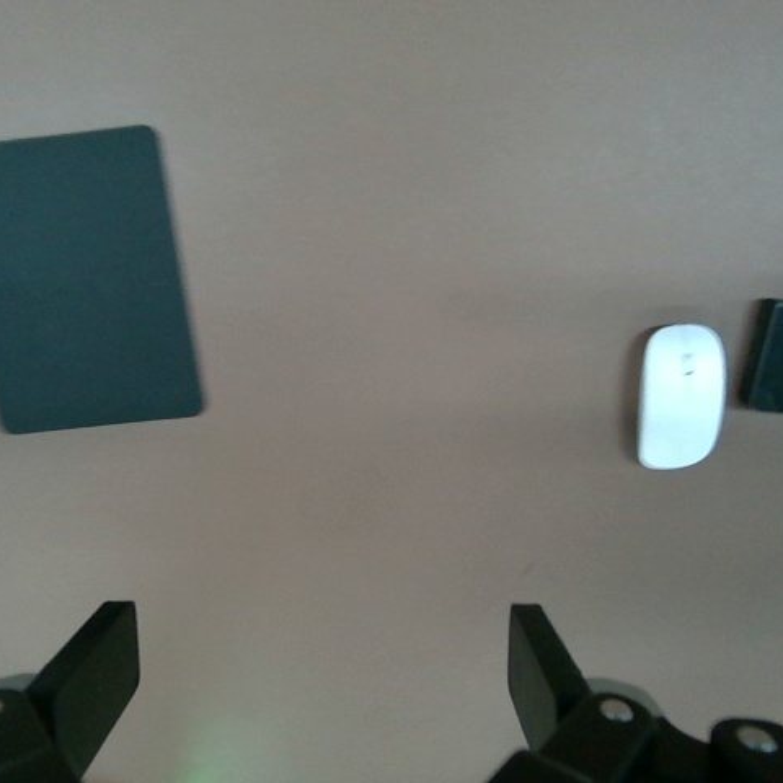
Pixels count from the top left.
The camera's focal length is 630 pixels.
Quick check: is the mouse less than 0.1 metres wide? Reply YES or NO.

YES

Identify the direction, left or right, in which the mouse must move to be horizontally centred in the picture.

left

